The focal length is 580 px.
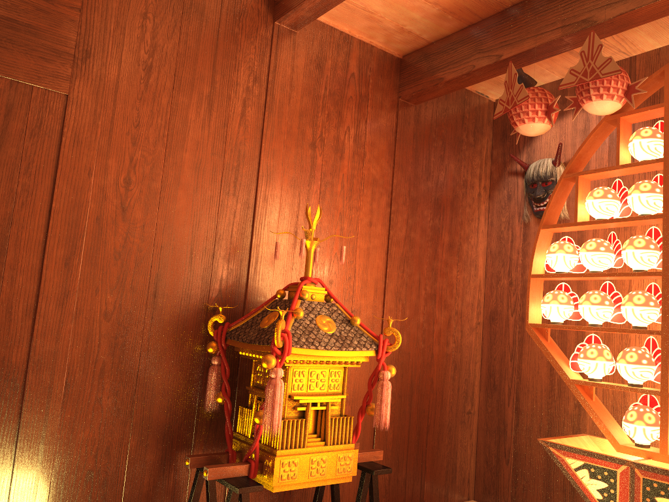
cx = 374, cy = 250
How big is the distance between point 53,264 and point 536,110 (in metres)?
1.96

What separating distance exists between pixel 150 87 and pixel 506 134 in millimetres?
2174

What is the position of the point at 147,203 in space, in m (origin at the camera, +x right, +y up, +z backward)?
(-0.92, 0.19, -2.33)

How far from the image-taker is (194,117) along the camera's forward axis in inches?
97.2

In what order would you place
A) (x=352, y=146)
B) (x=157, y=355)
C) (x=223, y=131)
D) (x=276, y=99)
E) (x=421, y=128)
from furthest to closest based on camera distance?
(x=421, y=128) → (x=352, y=146) → (x=276, y=99) → (x=223, y=131) → (x=157, y=355)

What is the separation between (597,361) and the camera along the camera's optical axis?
2.32 meters

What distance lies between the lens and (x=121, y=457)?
2.22 m

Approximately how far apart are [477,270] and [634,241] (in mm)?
1384

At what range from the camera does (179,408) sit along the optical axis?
2368 millimetres

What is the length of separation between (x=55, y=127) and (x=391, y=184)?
5.36 feet

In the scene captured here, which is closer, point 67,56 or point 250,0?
point 67,56

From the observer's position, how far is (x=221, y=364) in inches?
94.0

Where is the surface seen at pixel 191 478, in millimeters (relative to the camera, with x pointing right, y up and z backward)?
(-757, -938, -2387)

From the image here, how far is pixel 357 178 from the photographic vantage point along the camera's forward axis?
301cm

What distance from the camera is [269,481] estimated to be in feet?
6.84

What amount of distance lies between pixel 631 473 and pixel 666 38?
6.83 feet

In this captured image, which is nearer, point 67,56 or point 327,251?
point 67,56

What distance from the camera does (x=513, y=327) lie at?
3.41 m

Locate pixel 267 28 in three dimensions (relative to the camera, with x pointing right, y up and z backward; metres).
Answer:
(-0.51, 1.05, -2.72)

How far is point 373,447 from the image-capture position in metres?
2.99

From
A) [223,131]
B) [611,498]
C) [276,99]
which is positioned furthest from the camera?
[276,99]

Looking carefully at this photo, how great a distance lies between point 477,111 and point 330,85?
1.13 metres

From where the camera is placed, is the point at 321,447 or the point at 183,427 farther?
the point at 183,427
